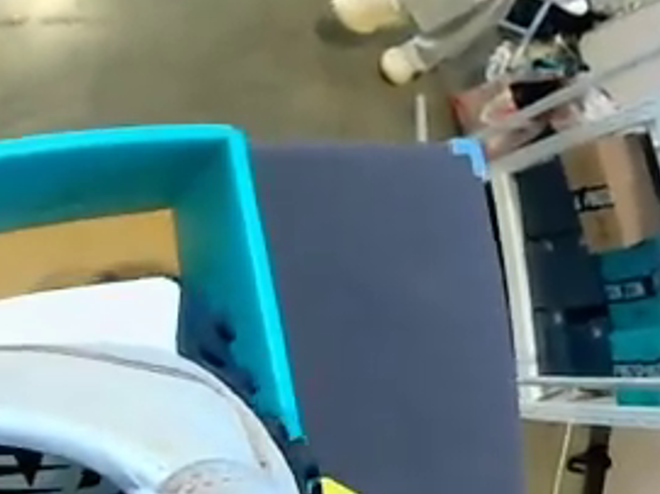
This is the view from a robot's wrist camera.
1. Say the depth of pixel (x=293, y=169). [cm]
41.9 centimeters
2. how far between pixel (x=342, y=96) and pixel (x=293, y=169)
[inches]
42.9 inches
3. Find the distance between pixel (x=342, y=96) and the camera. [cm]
144.0 centimeters
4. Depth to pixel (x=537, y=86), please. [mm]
1394 millimeters
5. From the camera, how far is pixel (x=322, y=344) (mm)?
404 millimeters
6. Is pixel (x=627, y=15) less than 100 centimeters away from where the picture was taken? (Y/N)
N
